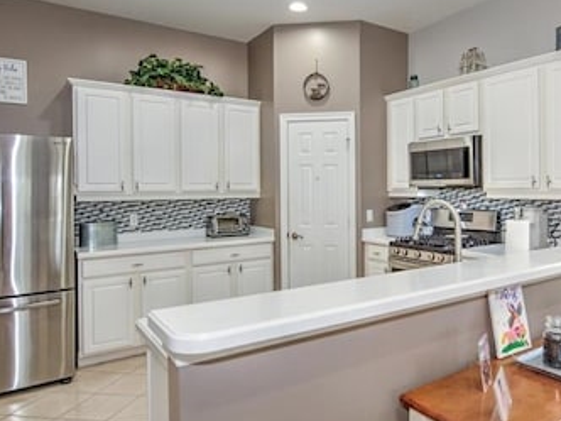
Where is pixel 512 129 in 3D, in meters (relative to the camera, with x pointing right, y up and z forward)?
(1.74, 0.61, 3.04)

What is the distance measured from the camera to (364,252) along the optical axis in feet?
14.0

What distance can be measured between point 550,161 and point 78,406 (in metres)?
3.54

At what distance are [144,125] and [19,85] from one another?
0.99 metres

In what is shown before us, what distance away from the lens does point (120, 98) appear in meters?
4.22

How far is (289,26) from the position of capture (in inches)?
175

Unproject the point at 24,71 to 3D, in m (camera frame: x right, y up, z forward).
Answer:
(-2.05, 1.17, 4.27)

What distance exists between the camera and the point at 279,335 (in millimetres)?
1178

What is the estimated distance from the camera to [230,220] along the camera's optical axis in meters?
4.68

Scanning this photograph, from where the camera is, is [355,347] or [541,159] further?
[541,159]

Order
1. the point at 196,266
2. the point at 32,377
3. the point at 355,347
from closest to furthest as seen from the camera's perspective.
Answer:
the point at 355,347 → the point at 32,377 → the point at 196,266

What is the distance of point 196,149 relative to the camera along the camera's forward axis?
4552mm

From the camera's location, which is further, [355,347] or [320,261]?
[320,261]

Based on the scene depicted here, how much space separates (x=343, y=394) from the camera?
135 centimetres

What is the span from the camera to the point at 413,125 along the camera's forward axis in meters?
4.04

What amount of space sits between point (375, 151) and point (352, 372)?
10.9 feet

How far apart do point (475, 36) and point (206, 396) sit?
3.79 meters

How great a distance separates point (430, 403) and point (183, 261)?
10.4 feet

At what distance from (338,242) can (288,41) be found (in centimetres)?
205

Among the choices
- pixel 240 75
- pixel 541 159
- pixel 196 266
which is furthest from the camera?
pixel 240 75

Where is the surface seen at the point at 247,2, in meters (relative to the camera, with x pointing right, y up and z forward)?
(-0.25, 1.81, 3.98)

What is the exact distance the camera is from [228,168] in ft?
15.4

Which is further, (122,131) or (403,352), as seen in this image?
(122,131)
